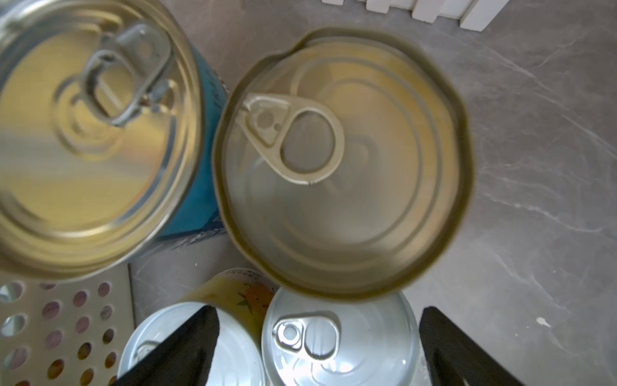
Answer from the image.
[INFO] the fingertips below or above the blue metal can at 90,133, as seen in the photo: below
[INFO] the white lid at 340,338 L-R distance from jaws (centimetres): right: 1.3
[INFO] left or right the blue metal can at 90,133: left
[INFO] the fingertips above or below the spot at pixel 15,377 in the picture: above
